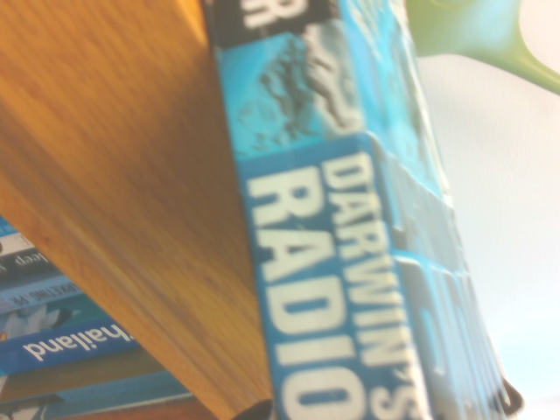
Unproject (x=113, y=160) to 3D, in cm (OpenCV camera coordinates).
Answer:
(-4.7, -1.2, 14.7)

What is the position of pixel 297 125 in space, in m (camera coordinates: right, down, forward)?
(0.003, -0.016, 0.110)

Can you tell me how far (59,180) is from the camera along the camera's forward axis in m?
0.16

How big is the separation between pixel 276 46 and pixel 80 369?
0.31 metres

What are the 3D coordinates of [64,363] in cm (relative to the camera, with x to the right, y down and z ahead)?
(-14.5, 10.6, 35.7)

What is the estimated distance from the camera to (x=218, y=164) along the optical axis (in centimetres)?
14.4

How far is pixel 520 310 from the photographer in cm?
59.7

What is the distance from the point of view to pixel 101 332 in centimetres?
33.9

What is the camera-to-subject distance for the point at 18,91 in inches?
5.24

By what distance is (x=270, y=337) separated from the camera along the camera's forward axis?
105 millimetres

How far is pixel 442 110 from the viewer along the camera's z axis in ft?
1.72

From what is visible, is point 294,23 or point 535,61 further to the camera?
point 535,61

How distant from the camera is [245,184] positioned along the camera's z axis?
0.364ft

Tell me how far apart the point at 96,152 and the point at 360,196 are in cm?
7.9

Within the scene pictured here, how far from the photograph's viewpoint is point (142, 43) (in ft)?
0.40

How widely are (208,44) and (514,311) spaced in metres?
0.57

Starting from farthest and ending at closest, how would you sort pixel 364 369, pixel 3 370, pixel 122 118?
1. pixel 3 370
2. pixel 122 118
3. pixel 364 369

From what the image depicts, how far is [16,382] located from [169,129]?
0.31m

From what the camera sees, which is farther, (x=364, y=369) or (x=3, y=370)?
(x=3, y=370)

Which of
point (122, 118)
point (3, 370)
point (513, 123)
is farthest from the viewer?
point (513, 123)
